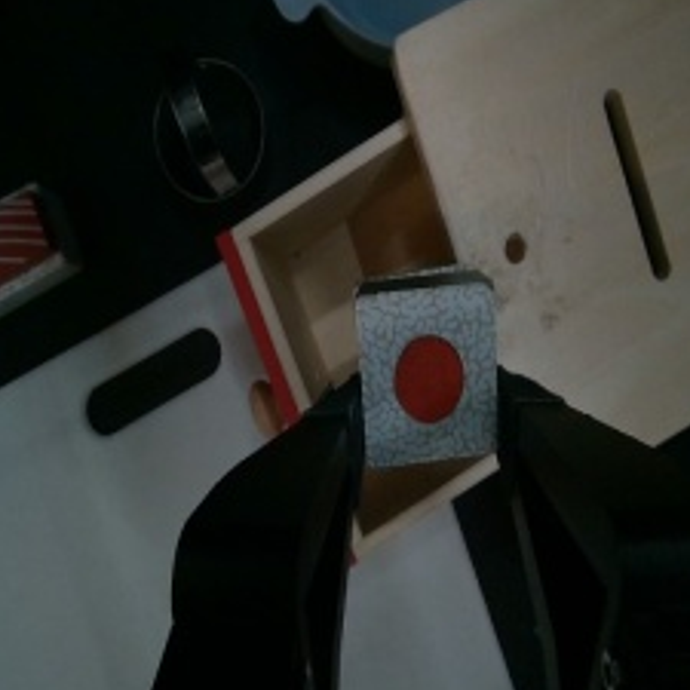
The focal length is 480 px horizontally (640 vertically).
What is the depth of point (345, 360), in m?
0.289
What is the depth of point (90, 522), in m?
0.281
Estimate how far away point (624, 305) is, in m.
0.191
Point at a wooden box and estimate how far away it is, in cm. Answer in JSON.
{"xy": [578, 127], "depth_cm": 18.9}
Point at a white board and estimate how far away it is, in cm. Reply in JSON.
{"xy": [118, 541], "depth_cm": 28.2}
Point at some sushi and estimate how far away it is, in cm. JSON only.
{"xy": [424, 375], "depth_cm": 13.0}
